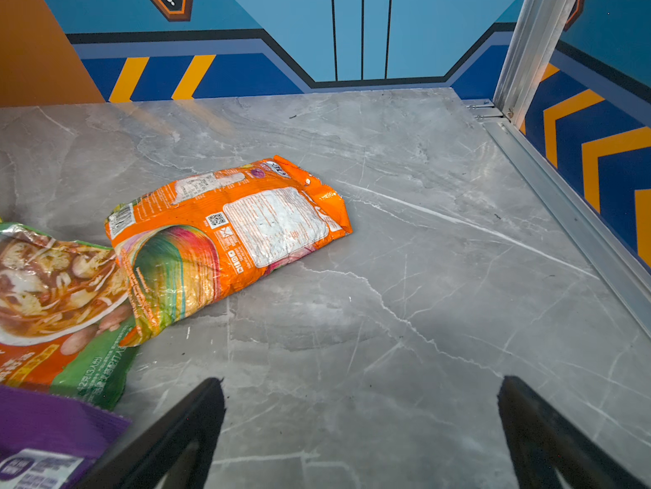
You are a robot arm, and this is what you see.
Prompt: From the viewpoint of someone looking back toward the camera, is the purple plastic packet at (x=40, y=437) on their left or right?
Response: Right

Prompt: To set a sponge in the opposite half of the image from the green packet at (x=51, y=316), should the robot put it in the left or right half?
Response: Right

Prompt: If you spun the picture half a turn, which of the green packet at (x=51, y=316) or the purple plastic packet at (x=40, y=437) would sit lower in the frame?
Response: The green packet

